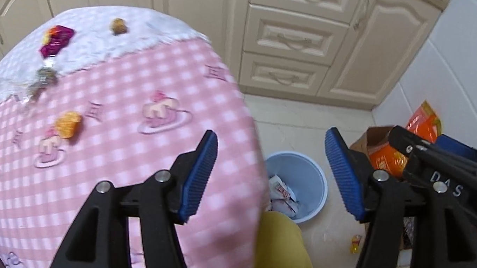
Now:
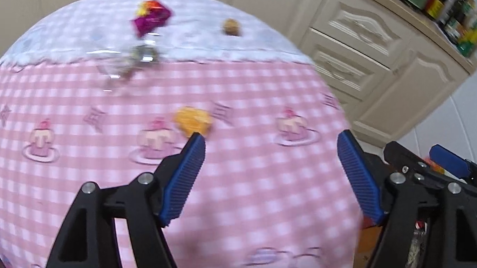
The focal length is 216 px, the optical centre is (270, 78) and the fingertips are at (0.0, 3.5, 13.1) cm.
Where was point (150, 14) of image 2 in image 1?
[52, 39]
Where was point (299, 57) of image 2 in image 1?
[185, 35]
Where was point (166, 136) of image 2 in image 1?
[54, 142]
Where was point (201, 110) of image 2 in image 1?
[78, 112]
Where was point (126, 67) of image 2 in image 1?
[31, 91]
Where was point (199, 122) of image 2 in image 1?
[73, 124]
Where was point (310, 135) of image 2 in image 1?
[180, 117]
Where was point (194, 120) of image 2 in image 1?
[70, 122]
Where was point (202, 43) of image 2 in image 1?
[92, 50]
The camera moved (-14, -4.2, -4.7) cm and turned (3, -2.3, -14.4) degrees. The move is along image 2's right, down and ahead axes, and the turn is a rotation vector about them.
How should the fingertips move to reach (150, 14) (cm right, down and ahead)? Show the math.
In image 1: (52, 39)
Lens distortion: too large to triangulate
Depth ≈ 26.9 cm
Right of the camera ≈ -17.5 cm
Down from the camera ≈ -9.4 cm
Offset = (right, down, depth) - fingertips = (-17.5, -9.4, 26.9) - (0.0, 3.5, 13.1) = (-17.5, -12.9, 13.8) cm
Between the fingers? no
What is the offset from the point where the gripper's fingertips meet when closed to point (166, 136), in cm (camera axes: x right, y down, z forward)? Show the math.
In image 1: (54, 142)
Lens distortion: too large to triangulate
Depth ≈ 19.2 cm
Right of the camera ≈ -10.3 cm
Down from the camera ≈ 5.8 cm
Offset = (right, down, depth) - fingertips = (-10.3, 5.8, 19.2) - (0.0, 3.5, 13.1) = (-10.3, 2.3, 6.1) cm
Between the fingers? no
